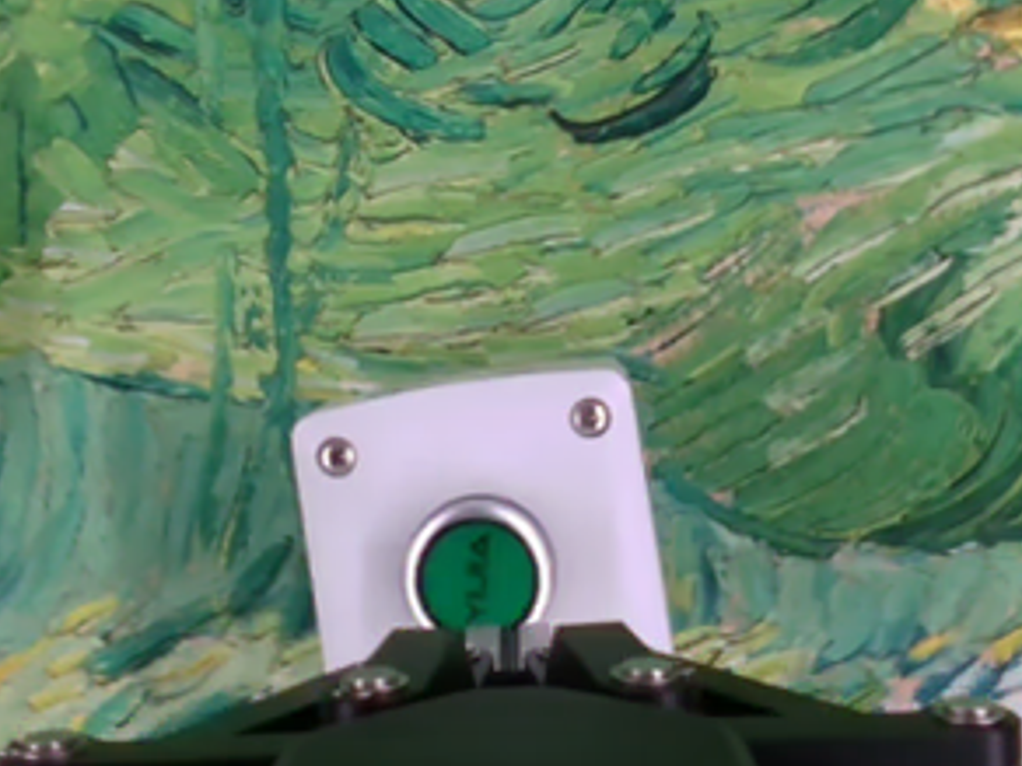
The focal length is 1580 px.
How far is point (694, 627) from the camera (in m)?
0.39
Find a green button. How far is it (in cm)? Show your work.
Position in the image: (481, 564)
Endpoints: (418, 573), (537, 573)
Apparent span = 537 − 418 = 119 px
True span ≈ 2.3 cm
Depth = focal length × true span / apparent span = 1580 × 2.3 / 119 = 30.5 cm
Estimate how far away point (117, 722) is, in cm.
39.5
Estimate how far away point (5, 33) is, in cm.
40.1
